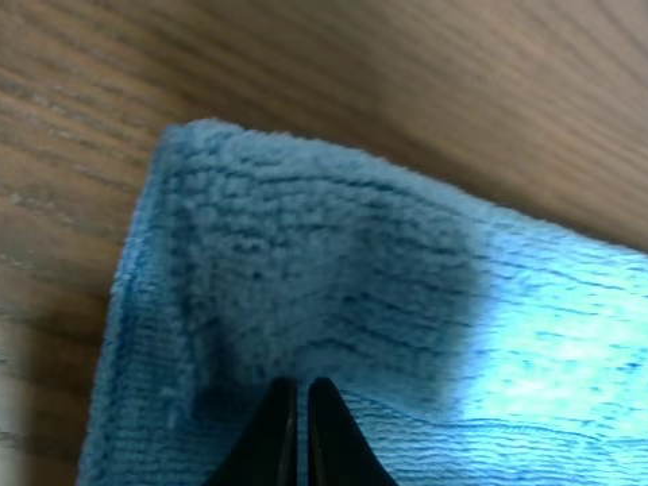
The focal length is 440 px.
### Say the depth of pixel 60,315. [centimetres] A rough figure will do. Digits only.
9

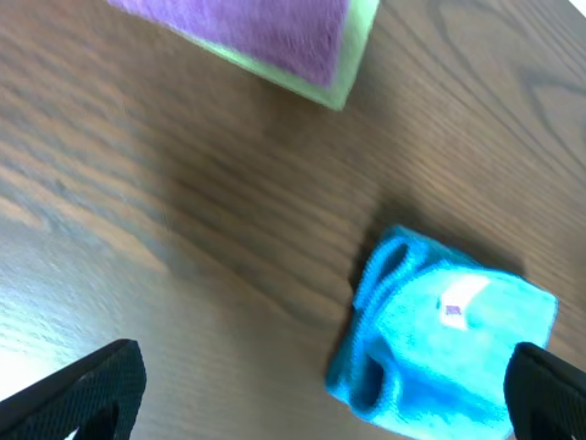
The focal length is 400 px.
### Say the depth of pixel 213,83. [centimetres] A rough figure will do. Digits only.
22

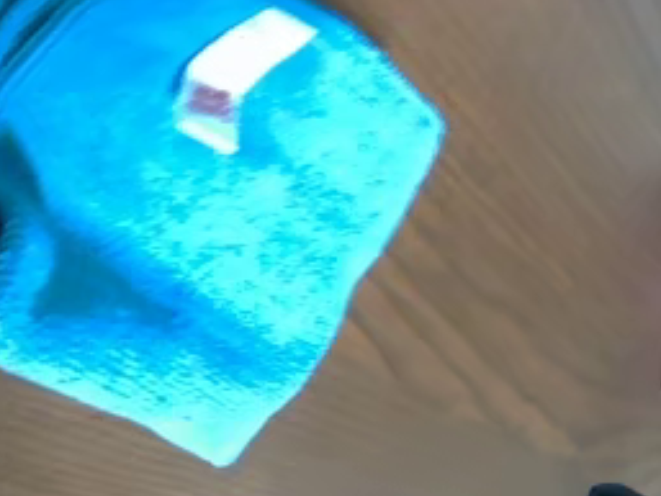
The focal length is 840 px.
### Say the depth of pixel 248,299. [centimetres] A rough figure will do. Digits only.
23

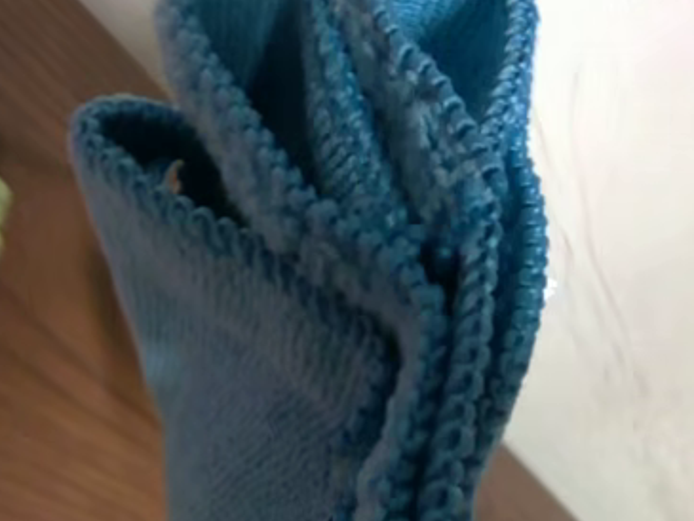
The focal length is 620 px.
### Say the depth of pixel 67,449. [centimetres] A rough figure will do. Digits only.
27

